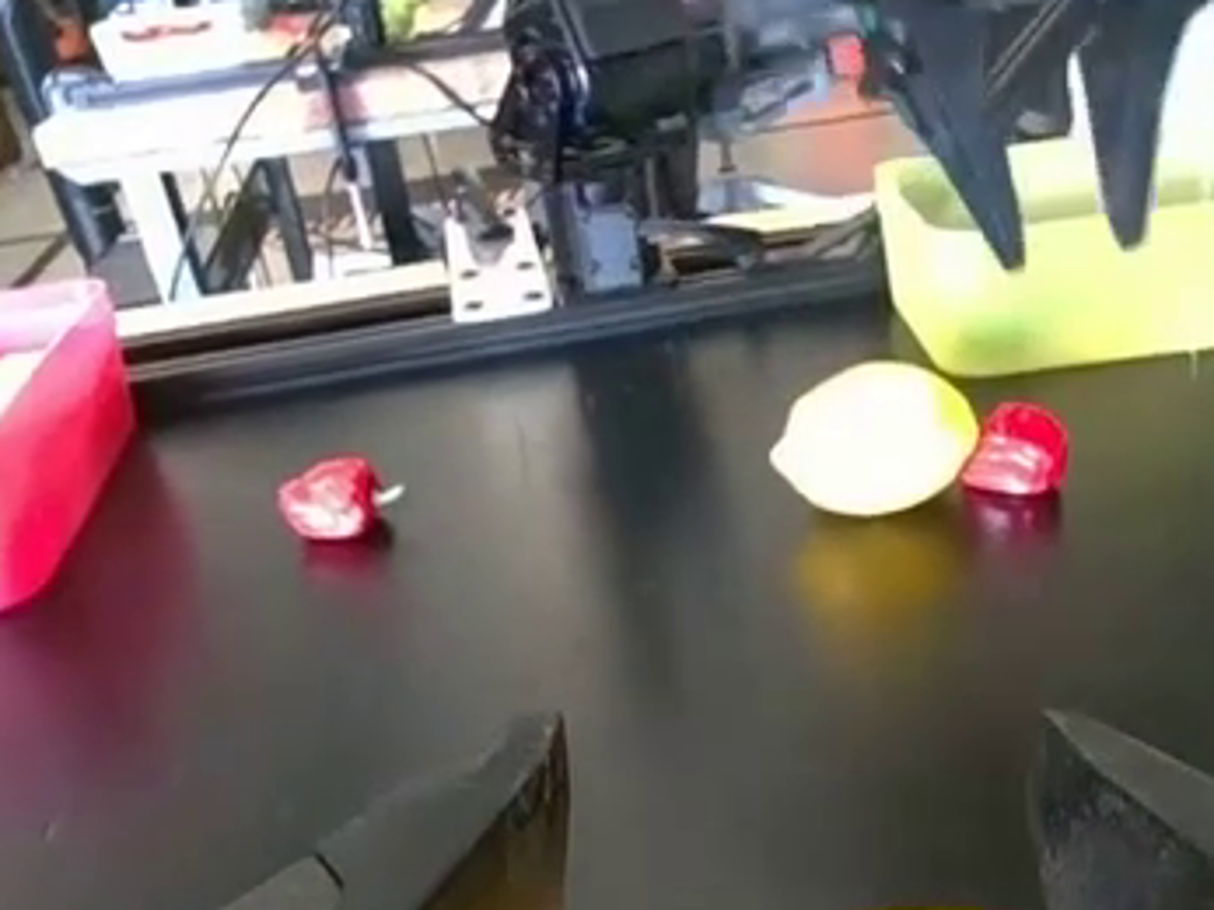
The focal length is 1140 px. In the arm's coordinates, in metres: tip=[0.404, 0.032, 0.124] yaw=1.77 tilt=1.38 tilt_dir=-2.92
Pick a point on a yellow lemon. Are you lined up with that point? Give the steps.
Yellow lemon: at (879, 439)
Going straight down, the gripper lands: below the image
Offset right in the image: about 0.036 m
Offset up in the image: about 0.270 m
Image right, in the arm's axes = (cos(yaw), sin(yaw)) = (cos(1.77), sin(1.77)) = (-0.198, 0.980)
Image up, in the arm's axes = (-sin(yaw), cos(yaw)) = (-0.980, -0.198)
Move = offset right * image right + offset up * image up = 0.036 * (-0.198, 0.980) + 0.270 * (-0.980, -0.198) = (-0.272, -0.018) m
Goal = tip + move = (0.404, 0.032) + (-0.272, -0.018) = (0.132, 0.014) m
Length of the move = sqrt((-0.272)^2 + (-0.018)^2) = 0.273 m
Lined up (within 0.02 m)? 0.273 >= 0.02, so no
